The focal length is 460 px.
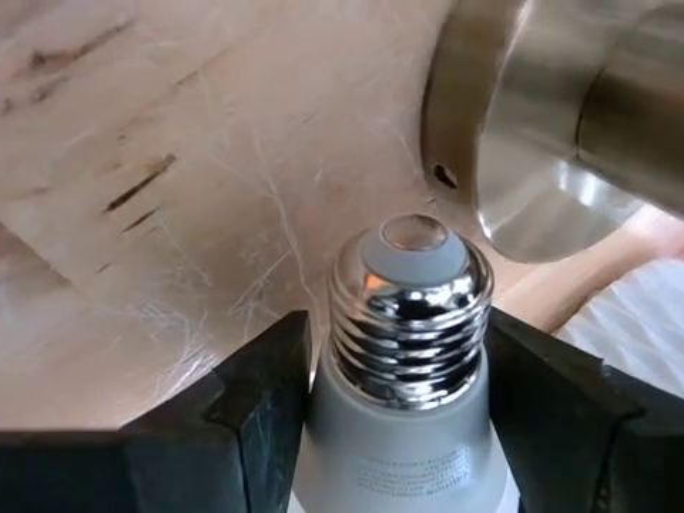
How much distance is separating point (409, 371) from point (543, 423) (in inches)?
0.91

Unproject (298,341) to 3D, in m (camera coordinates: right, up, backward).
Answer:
(-0.008, -0.017, -0.090)

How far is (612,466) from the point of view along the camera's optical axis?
0.190 feet

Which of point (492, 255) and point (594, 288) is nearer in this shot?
point (492, 255)

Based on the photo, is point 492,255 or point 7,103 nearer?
point 7,103

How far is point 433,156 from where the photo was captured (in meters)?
0.103

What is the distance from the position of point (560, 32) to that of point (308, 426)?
92mm

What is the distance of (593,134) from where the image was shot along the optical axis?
9.9 centimetres

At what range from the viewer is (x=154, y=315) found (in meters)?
0.095

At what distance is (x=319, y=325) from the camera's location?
0.123 meters

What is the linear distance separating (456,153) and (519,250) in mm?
37

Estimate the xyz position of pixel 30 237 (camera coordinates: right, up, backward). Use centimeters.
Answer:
(-5.1, 0.3, -7.5)

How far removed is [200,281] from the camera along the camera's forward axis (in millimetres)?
96

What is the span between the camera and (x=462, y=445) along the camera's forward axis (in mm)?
82

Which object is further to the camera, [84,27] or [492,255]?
[492,255]

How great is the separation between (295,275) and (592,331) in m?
0.134

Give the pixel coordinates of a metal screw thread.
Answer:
(409,302)

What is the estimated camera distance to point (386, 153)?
0.103 metres
